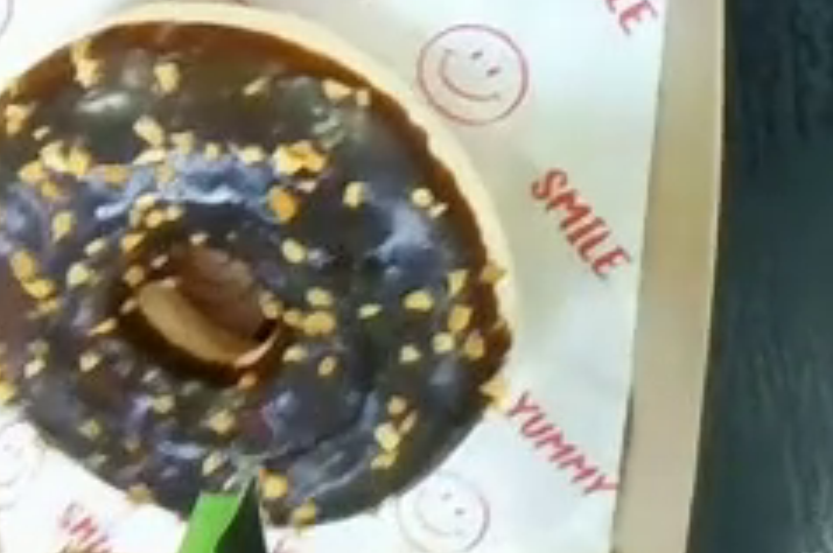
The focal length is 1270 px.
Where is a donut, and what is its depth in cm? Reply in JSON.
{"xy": [295, 302], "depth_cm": 19.6}
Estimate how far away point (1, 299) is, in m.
0.194
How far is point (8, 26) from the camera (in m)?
0.209
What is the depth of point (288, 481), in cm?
20.6
